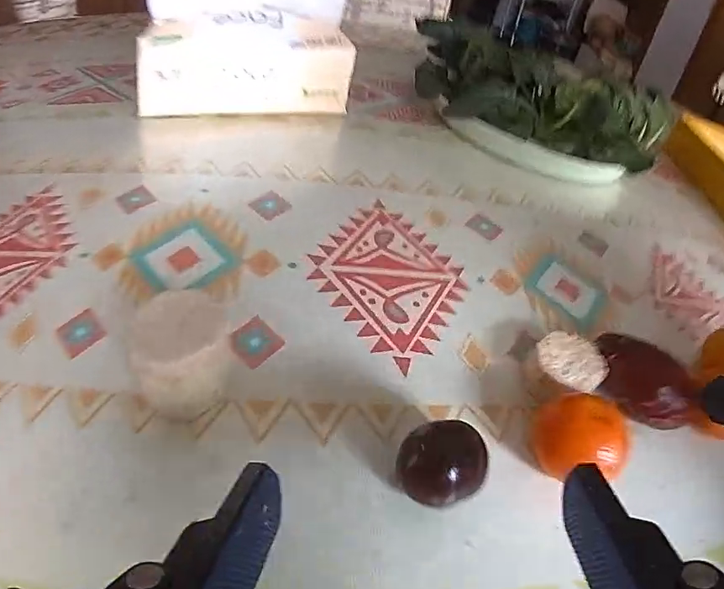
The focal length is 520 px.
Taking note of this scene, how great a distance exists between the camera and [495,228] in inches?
10.79

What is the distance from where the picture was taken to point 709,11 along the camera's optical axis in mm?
1978

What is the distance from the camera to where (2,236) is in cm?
21.1

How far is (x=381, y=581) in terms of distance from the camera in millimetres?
134

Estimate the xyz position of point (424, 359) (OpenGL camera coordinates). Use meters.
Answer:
(0.024, -0.025, -0.199)

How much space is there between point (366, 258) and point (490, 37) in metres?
0.246

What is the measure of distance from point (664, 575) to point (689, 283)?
0.876ft

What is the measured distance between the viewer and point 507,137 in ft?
1.045

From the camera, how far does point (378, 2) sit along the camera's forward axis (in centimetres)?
74.2

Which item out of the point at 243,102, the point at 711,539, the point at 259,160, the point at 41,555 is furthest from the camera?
the point at 243,102

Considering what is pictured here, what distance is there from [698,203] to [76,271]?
45.1 centimetres

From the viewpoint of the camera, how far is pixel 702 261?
300 mm

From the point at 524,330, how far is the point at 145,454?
0.162 metres

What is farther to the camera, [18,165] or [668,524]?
[18,165]

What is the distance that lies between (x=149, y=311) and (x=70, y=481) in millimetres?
61

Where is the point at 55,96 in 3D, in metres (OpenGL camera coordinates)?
(-0.238, 0.154, -0.324)

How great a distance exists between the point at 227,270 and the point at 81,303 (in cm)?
6.5

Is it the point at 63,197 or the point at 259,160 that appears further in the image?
the point at 259,160

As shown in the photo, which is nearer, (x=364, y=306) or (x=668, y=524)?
(x=668, y=524)

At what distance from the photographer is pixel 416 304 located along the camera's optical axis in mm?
221

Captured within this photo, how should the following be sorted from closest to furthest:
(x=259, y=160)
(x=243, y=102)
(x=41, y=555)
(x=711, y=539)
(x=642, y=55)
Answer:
(x=41, y=555), (x=711, y=539), (x=259, y=160), (x=243, y=102), (x=642, y=55)

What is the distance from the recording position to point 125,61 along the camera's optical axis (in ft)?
1.253

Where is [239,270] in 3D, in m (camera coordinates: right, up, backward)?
(-0.053, 0.011, -0.218)
